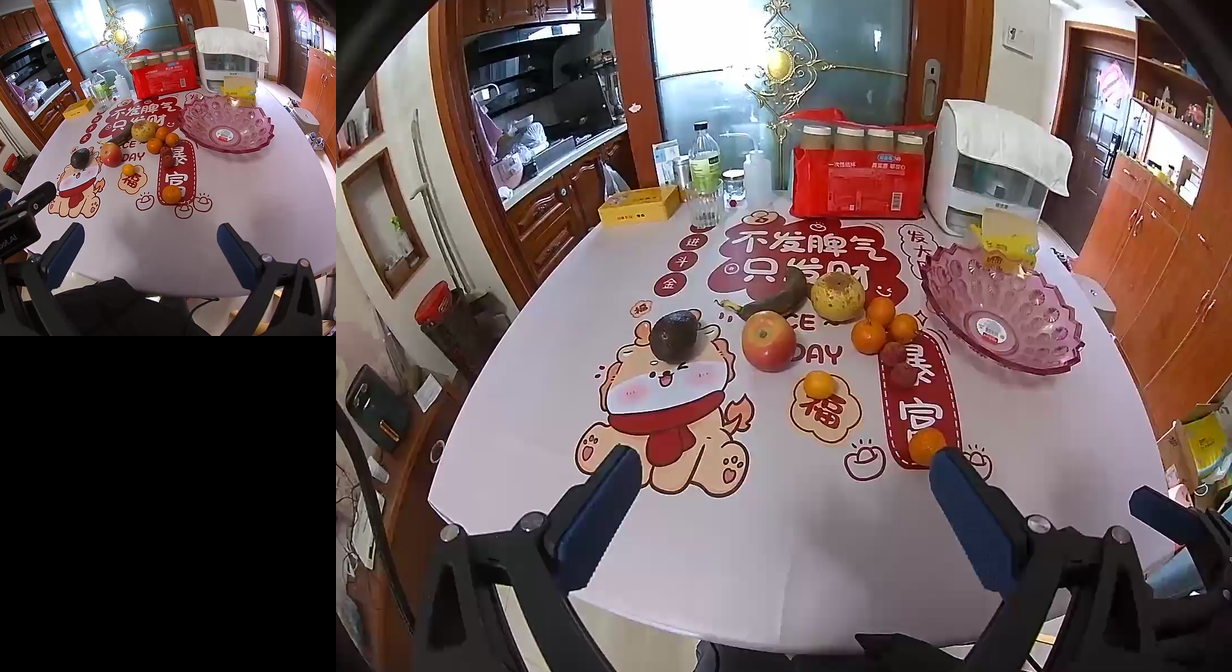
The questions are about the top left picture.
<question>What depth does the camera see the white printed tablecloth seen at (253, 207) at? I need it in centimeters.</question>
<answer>~28.7 cm</answer>
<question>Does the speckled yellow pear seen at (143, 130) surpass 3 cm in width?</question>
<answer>Yes</answer>
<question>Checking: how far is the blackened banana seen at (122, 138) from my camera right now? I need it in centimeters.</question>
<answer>~49.0 cm</answer>
